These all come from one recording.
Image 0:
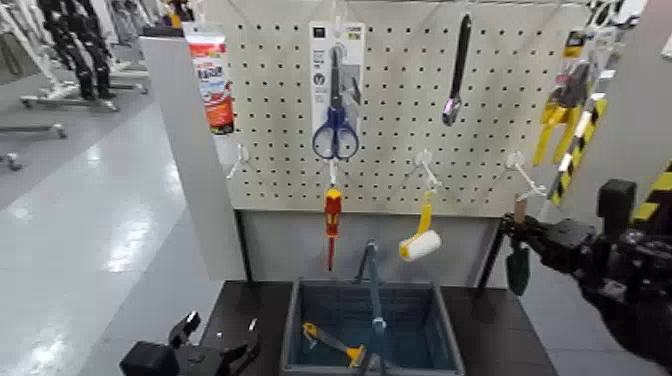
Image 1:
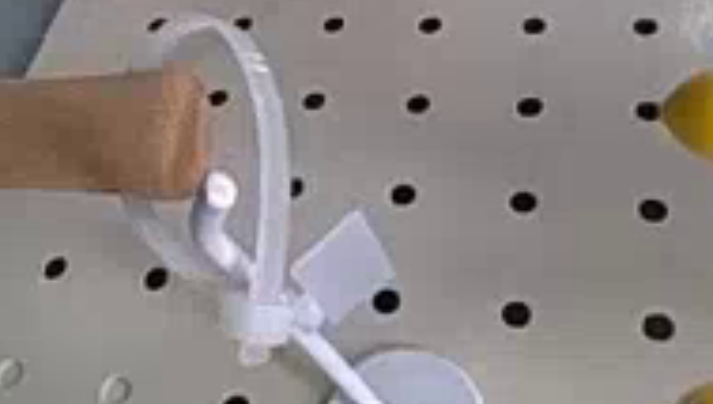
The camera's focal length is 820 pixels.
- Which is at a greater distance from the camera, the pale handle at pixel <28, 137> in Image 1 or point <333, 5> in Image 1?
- Point <333, 5> in Image 1 sits farther back.
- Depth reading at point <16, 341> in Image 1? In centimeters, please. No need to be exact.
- The camera is 20 centimetres from point <16, 341> in Image 1.
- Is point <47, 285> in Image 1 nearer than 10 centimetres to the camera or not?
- No
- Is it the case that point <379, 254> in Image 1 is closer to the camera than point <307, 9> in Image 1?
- Yes
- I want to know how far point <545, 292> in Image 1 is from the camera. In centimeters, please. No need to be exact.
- The depth is 19 centimetres.
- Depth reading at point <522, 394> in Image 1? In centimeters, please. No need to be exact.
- Point <522, 394> in Image 1 sits about 17 centimetres away.
